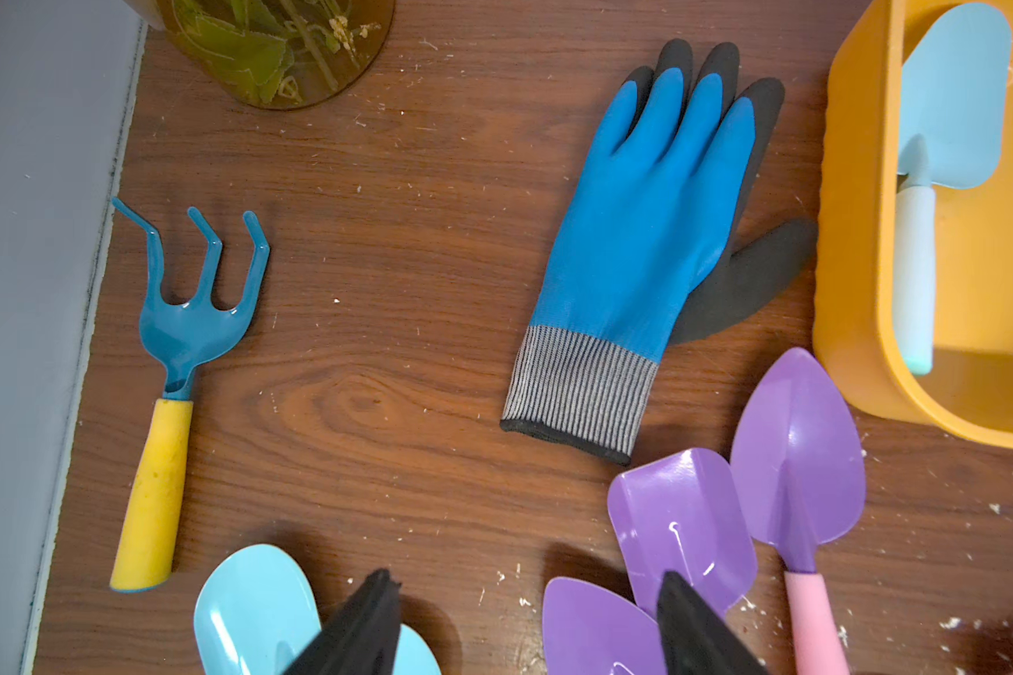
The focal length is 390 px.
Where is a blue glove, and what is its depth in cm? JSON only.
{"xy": [642, 242], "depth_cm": 22.9}
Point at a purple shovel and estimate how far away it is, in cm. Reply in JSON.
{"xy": [677, 518], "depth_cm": 21.1}
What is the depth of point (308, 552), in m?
0.24
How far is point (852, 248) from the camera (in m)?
0.20
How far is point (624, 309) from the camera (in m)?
0.23
